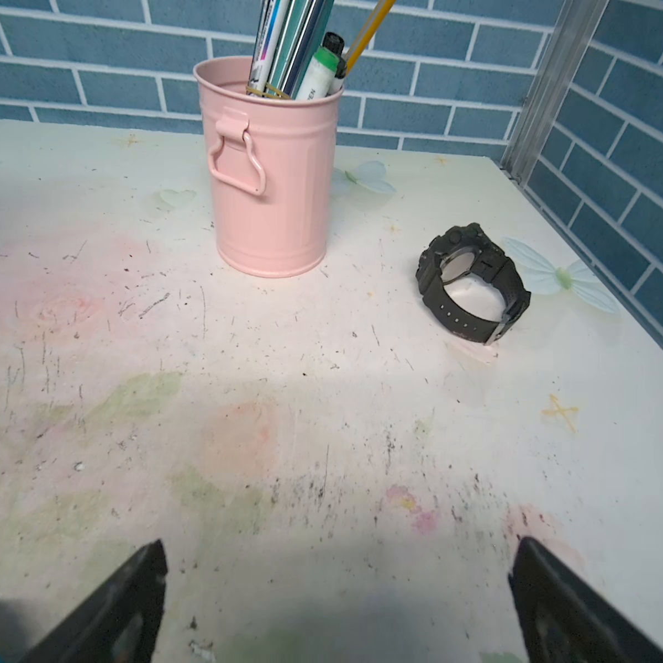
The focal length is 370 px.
How wide must the gripper open to fit around the chunky black watch at (464, 242), in cm? I'd say 8.0cm.
Nearer to camera: the pink pencil cup, or the chunky black watch at (464, 242)? It's the pink pencil cup.
